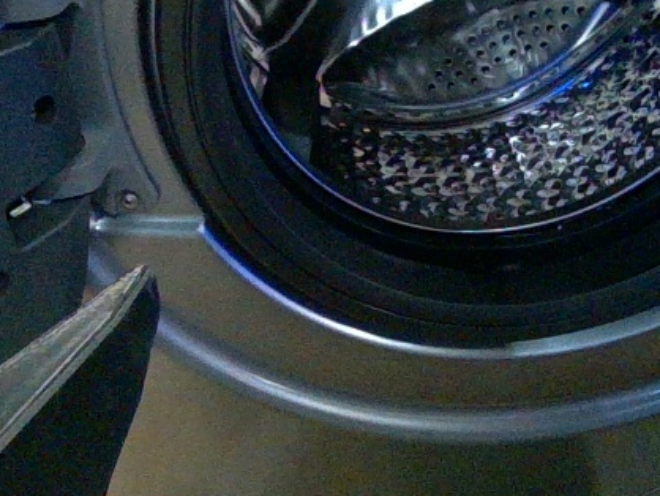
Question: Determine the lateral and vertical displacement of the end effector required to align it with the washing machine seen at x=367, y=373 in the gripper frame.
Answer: Right: 1 millimetre and down: 235 millimetres

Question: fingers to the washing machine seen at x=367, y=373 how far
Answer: About 307 millimetres

